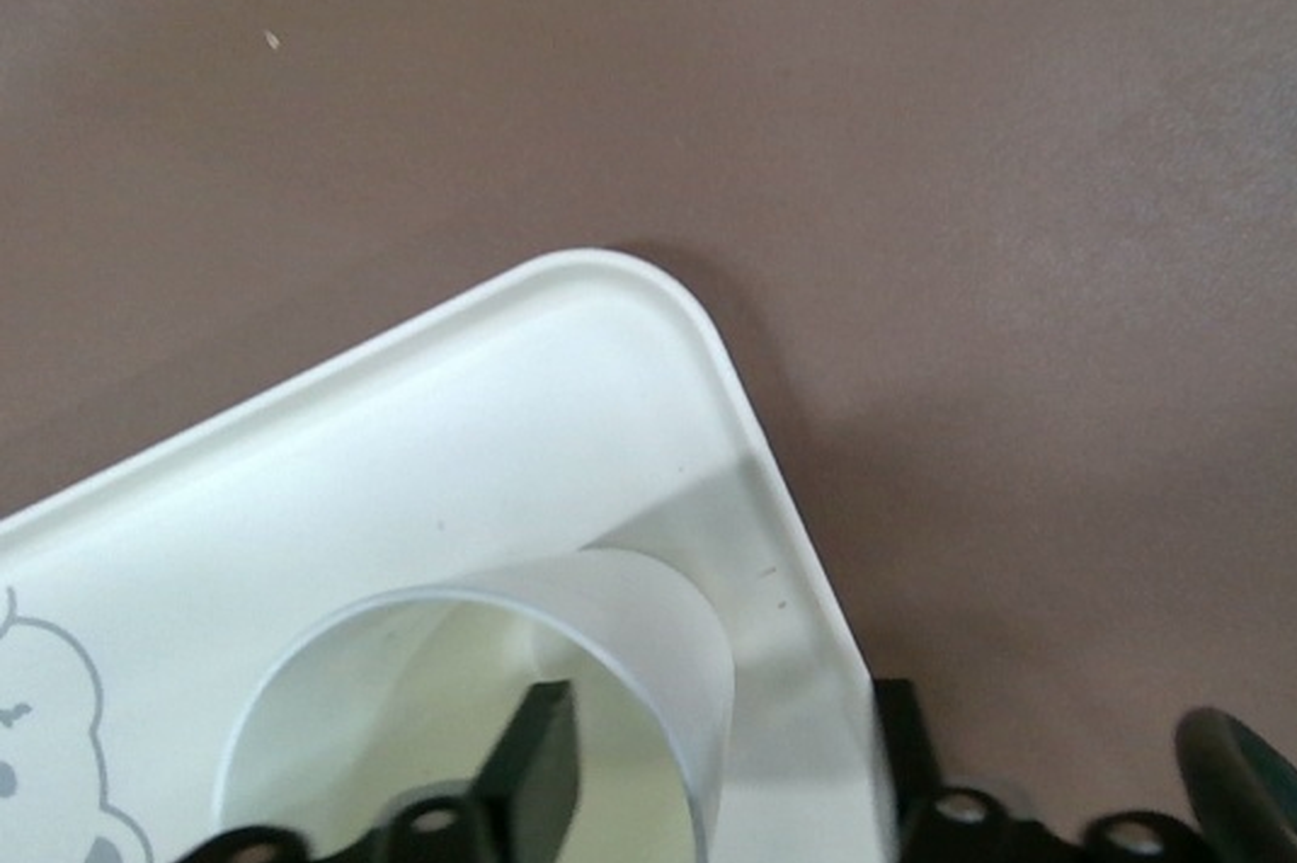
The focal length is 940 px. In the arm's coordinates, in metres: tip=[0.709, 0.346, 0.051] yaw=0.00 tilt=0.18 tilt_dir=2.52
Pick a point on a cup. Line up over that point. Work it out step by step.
Cup: pixel (631, 619)
Where the gripper would land: (720, 723)
Gap right in the image ≈ -0.015 m
Gap up in the image ≈ 0.018 m
Image right, in the arm's axes = (cos(yaw), sin(yaw)) = (cos(0.00), sin(0.00)) = (1.000, 0.000)
Image up, in the arm's axes = (-sin(yaw), cos(yaw)) = (0.000, 1.000)
Move = gap right × image right + gap up × image up = -0.015 × (1.000, 0.000) + 0.018 × (0.000, 1.000) = (-0.015, 0.018) m
Target = tip + move = (0.709, 0.346) + (-0.015, 0.018) = (0.694, 0.364) m
Distance to move = √((-0.015)² + 0.018²) = 0.023 m
Lined up before moving (within 0.02 m)? 0.023 ≥ 0.02, so no
